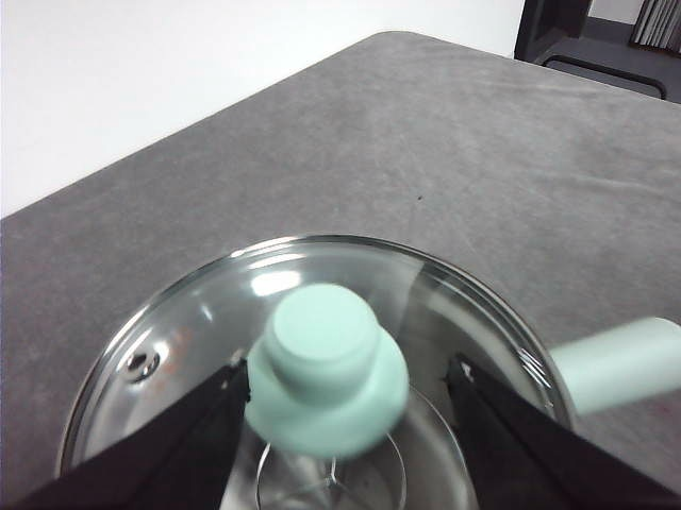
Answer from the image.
If x increases rightward in the image, is the image x of the lid minus the image x of the knob negative or positive?
negative

If a robot sorting these two by position mixed up its rule and ordered them right-to-left instead of left-to-right, which comes first, the knob or the lid?
the knob

Under the convention that brightness falls off with distance from the lens in a depth image, which object shows up more dimly, the knob or the lid?
the lid

